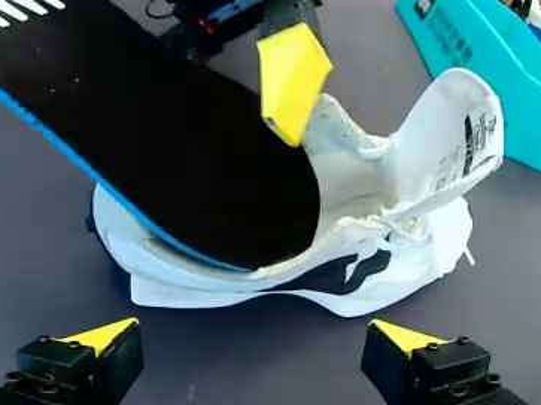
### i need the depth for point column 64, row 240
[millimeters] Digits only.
205

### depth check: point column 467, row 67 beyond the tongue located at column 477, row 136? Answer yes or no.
yes

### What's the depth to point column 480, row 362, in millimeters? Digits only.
66

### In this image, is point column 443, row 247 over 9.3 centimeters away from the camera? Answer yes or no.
yes

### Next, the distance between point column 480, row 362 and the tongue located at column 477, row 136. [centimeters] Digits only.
10.4

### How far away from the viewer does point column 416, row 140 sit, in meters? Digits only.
0.167

